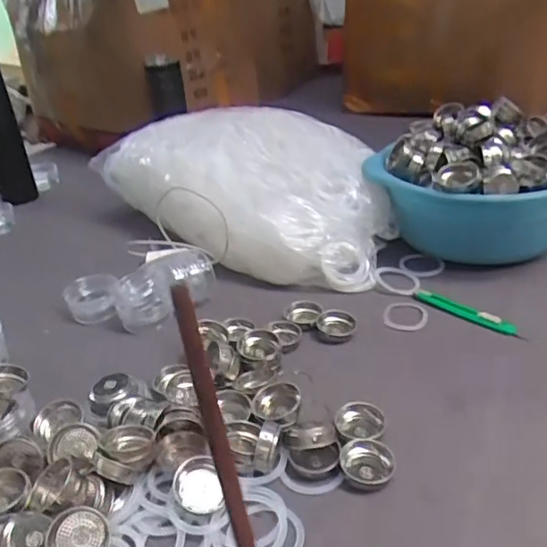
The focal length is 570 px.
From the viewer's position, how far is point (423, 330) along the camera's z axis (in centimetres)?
64.1

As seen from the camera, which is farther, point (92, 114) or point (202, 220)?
point (92, 114)

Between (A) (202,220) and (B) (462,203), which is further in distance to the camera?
(A) (202,220)

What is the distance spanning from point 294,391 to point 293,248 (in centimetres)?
22.8

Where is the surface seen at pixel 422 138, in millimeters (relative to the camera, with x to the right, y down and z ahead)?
(201, -182, 769)

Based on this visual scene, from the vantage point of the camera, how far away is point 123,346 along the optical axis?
699mm

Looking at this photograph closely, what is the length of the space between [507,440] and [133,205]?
25.91 inches

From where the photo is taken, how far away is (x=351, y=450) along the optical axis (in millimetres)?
486

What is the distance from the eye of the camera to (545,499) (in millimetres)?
438

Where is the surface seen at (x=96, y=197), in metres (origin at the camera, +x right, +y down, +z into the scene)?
(-0.319, -0.138, 1.023)

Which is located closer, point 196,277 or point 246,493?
point 246,493

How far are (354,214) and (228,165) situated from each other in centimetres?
18.6

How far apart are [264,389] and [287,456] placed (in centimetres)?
7.2

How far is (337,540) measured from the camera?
0.42m

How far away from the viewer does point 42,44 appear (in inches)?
47.54

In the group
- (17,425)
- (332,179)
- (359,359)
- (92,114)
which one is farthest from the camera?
(92,114)

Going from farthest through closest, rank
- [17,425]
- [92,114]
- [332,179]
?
[92,114], [332,179], [17,425]

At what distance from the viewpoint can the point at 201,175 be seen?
2.586 ft

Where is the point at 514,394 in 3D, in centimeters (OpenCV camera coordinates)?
(22.4, 11.2, 52.8)

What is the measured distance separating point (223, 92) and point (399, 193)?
0.74m

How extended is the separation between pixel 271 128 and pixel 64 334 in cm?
40.7

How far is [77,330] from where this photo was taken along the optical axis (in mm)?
707

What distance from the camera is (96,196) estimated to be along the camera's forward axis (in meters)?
1.02
